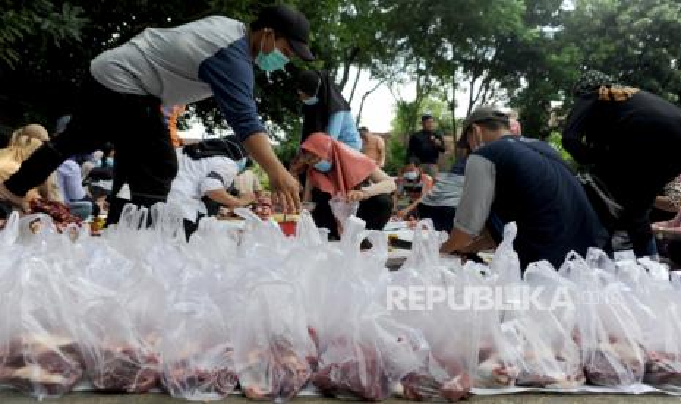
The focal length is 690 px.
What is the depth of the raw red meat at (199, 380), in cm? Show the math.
Opposite edges: (163, 382), (237, 384)
Actual size ~ 18.0 cm
Size in the image = sqrt((237 - 163)**2 + (384 - 382)**2) = 74 px
Distance from the camera = focal length * actual size / size in the image = 690 * 18.0 / 74 = 167.8 cm
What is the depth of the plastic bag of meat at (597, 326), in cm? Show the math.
Opposite edges: (590, 249), (626, 387)
Actual size ~ 37.2 cm
Size in the image = sqrt((626 - 590)**2 + (387 - 249)**2) = 143 px
Distance from the camera = focal length * actual size / size in the image = 690 * 37.2 / 143 = 179.5 cm
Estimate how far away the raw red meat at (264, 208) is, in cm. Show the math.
Opposite edges: (264, 195), (264, 219)
Actual size ~ 22.3 cm
Size in the image = 219 - 195 = 24 px
Distance from the camera = focal length * actual size / size in the image = 690 * 22.3 / 24 = 641.1 cm
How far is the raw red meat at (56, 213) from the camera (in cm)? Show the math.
Opposite edges: (36, 199), (78, 226)
Actual size ~ 31.8 cm
Size in the image = sqrt((78 - 36)**2 + (226 - 199)**2) = 50 px
Distance from the camera = focal length * actual size / size in the image = 690 * 31.8 / 50 = 438.8 cm
